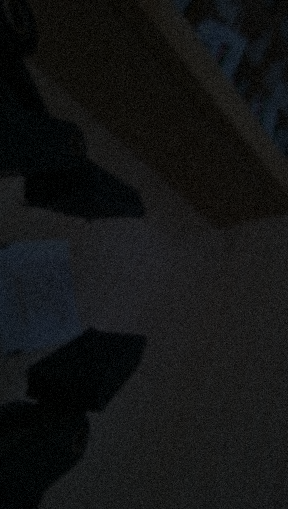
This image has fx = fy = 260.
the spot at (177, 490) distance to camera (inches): 8.6
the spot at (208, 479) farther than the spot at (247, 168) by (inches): 2.0
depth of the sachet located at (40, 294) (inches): 6.8
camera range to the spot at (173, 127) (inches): 7.2
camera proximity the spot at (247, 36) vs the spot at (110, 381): spot at (110, 381)
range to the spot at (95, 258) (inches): 7.7
